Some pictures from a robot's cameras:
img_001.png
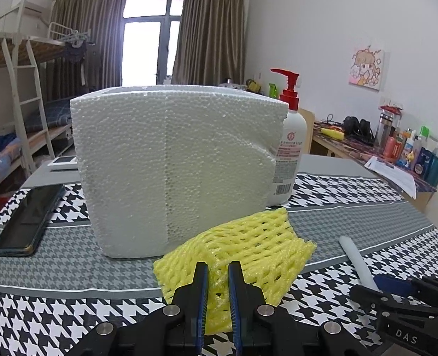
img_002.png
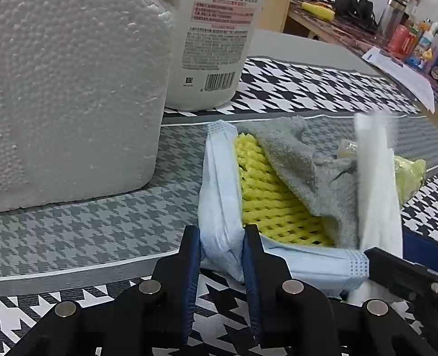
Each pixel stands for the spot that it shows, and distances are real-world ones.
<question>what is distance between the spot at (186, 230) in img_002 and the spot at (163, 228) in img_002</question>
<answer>Around 4.2 cm.</answer>
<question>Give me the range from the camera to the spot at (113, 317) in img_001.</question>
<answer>Around 14.1 cm.</answer>
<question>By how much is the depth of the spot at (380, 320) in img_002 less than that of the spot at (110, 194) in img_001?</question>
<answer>10.3 cm.</answer>
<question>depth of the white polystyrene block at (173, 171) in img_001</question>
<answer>Around 17.1 cm.</answer>
